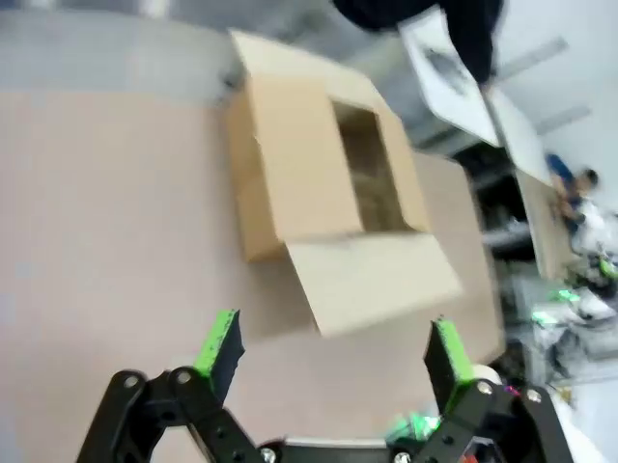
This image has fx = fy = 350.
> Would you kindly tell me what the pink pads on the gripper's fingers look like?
The pads are bright green, not pink.
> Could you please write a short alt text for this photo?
An open cardboard box rests on a table in front of a black and green robot gripper.
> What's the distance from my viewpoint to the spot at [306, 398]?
~52 centimeters
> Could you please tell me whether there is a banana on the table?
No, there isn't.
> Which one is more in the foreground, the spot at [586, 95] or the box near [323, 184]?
The box near [323, 184]
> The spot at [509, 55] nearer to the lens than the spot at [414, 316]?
Nope
